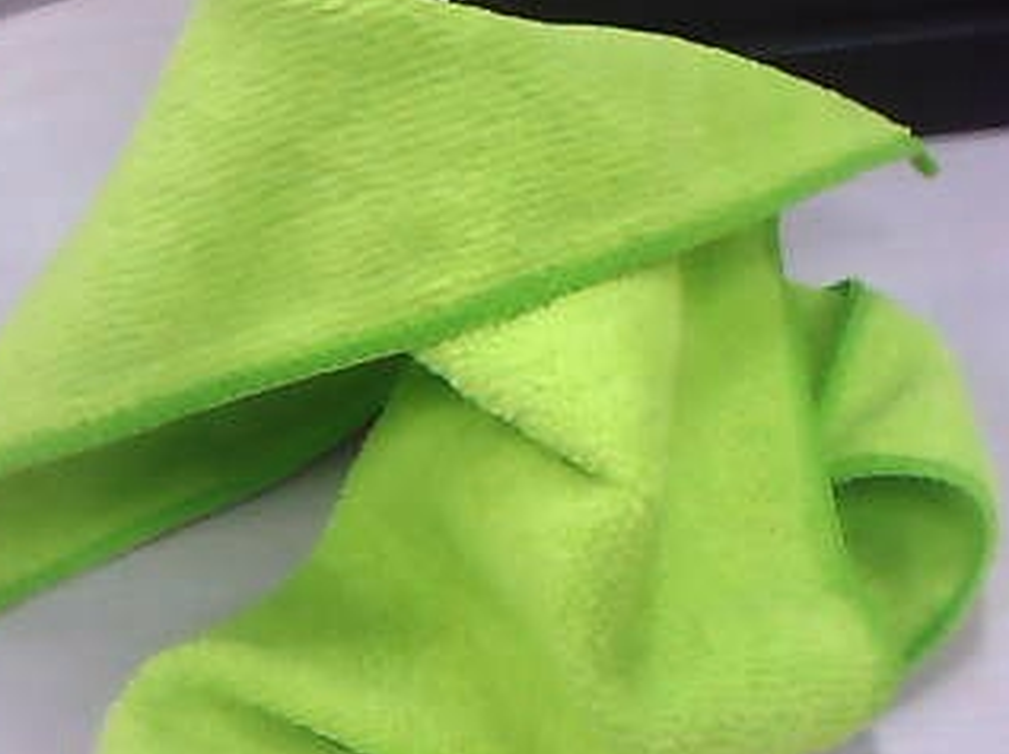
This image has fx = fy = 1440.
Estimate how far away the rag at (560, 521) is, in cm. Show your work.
Physical size ~ 14.5 cm
Edge pixels: (78, 229), (881, 715)
Apparent size = sqrt((881 - 78)**2 + (715 - 229)**2) = 939 px
Depth = focal length * physical size / apparent size = 1440 * 14.5 / 939 = 22.2 cm
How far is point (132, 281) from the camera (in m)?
0.22
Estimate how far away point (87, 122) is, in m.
0.43
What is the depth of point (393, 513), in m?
0.26
